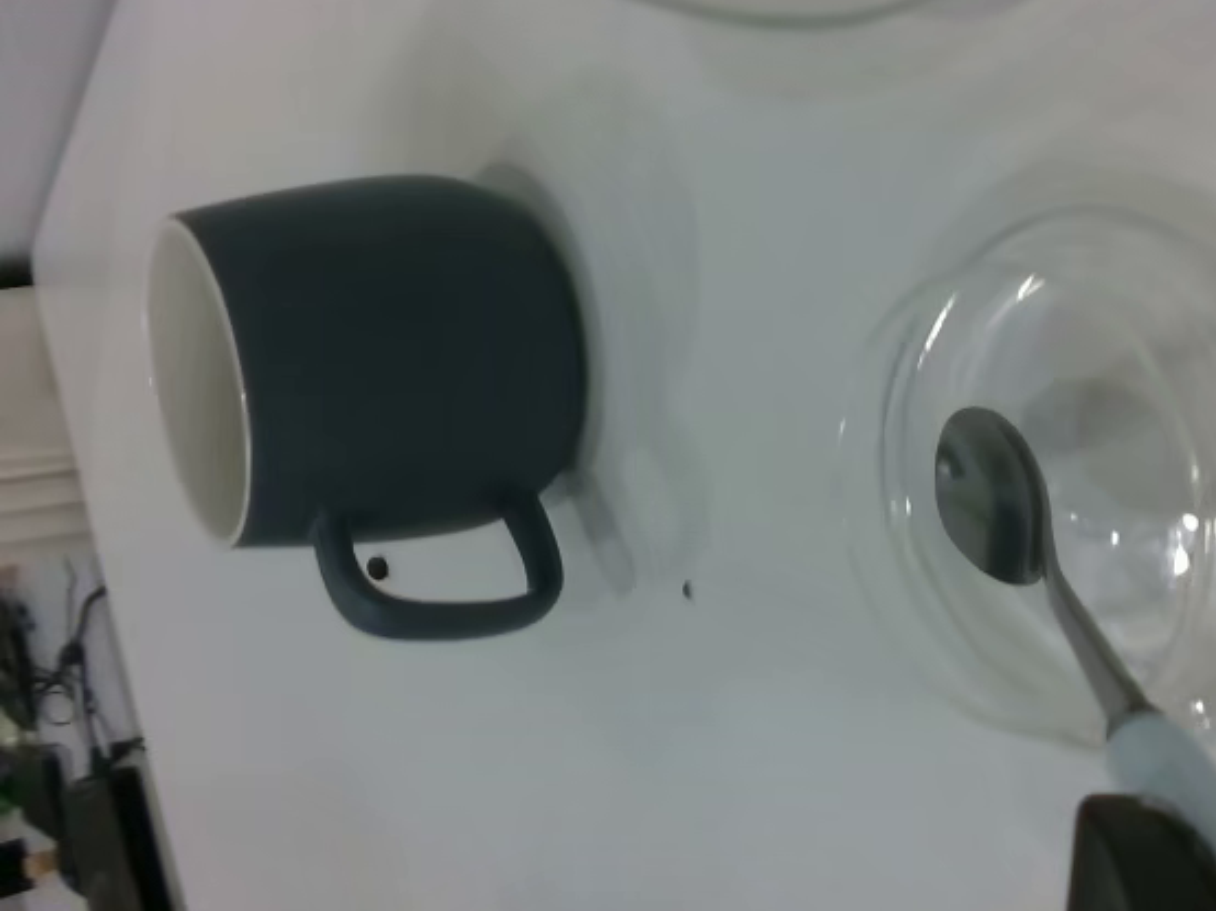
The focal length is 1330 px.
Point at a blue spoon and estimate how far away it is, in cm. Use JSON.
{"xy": [1052, 595], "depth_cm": 22.6}
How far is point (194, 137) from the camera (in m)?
0.562
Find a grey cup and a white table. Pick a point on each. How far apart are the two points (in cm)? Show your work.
Grey cup: at (374, 356), depth ≈ 30.6 cm
White table: at (657, 870), depth ≈ 36.5 cm
Offset across the image ≈ 14.7 cm
Depth offset = 36.5 - 30.6 = 5.9 cm
Distance = √(offset across the image² + depth offset²) = √(14.7² + 5.9²) = 15.8 cm
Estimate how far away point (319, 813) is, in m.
0.602
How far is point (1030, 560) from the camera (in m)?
0.207
